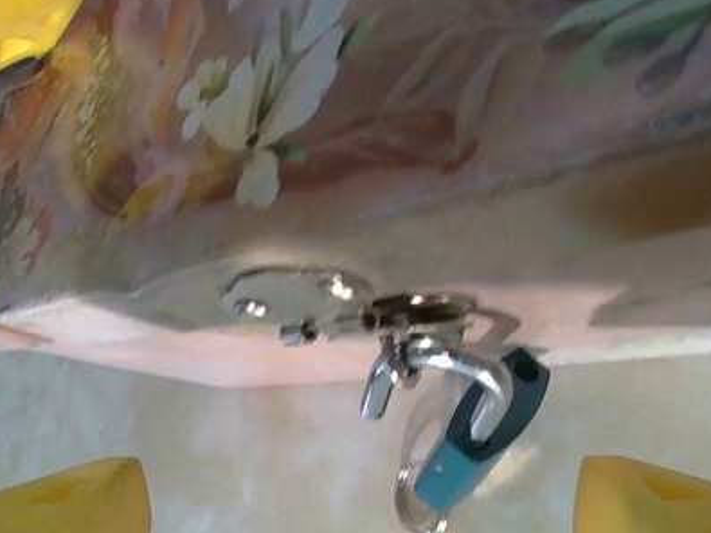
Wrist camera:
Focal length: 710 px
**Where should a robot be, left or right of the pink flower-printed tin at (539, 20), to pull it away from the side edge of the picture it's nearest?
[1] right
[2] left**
2

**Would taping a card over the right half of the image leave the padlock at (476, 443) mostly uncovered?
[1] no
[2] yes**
1

